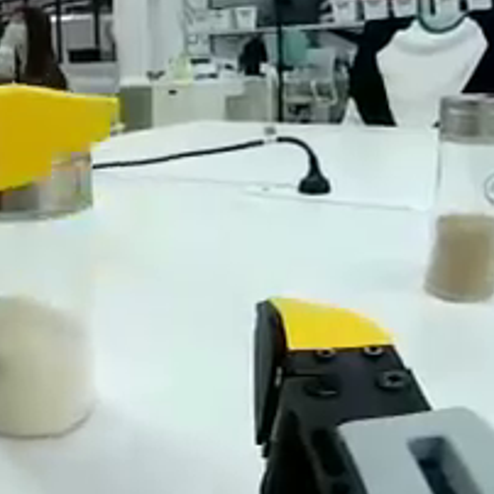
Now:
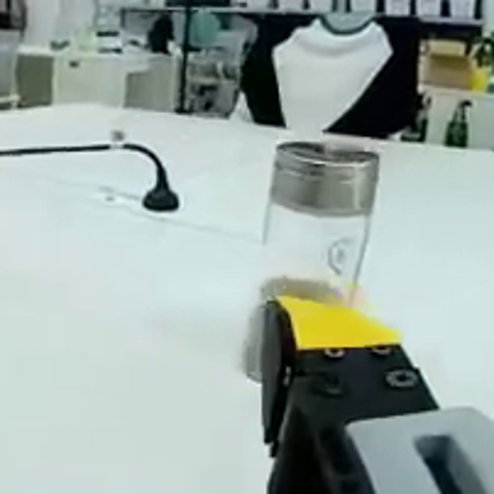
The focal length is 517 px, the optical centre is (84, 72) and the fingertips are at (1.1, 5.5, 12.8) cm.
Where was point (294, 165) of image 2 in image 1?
[460, 106]
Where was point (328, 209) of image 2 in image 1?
[484, 138]
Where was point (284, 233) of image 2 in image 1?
[449, 171]
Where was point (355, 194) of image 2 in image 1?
out of view
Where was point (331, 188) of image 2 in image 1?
[485, 121]
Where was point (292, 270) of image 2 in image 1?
[457, 206]
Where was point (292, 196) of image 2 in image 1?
[456, 131]
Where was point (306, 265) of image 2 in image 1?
[466, 200]
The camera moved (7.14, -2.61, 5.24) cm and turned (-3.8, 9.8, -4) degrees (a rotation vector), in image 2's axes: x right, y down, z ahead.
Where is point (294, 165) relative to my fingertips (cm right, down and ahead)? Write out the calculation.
Match in image 1: (460, 106)
Lens distortion: too large to triangulate
Estimated depth ≈ 21.9 cm
Right of the camera ≈ 9.6 cm
Down from the camera ≈ 4.2 cm
From the fingertips = (right, down, depth) - fingertips = (9.6, 4.2, 21.9) - (1.1, 5.5, 12.8) = (8.5, -1.3, 9.1) cm
Between the fingers? no
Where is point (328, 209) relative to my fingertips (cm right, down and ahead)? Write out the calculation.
Match in image 1: (484, 138)
Lens distortion: too large to triangulate
Estimated depth ≈ 20.7 cm
Right of the camera ≈ 10.9 cm
Down from the camera ≈ 6.1 cm
From the fingertips = (right, down, depth) - fingertips = (10.9, 6.1, 20.7) - (1.1, 5.5, 12.8) = (9.8, 0.6, 7.9) cm
Between the fingers? no
